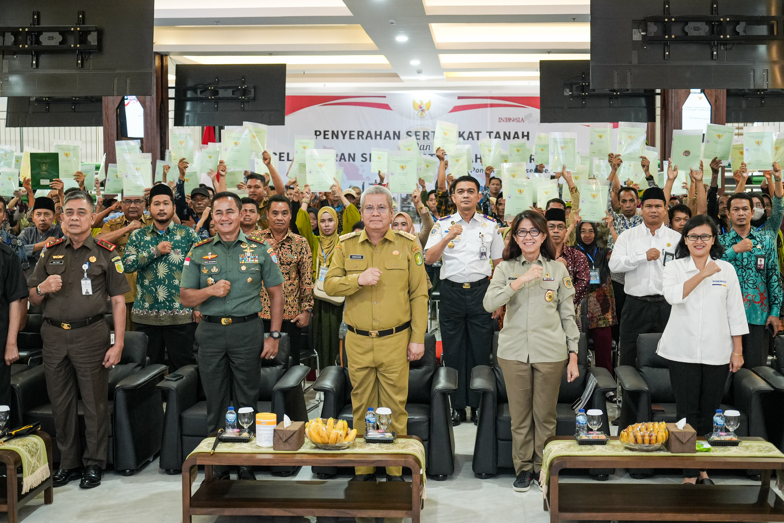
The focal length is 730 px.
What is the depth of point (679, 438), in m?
3.439
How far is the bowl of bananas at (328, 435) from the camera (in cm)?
350.6
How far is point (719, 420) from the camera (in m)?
3.623
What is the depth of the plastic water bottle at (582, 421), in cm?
364.3
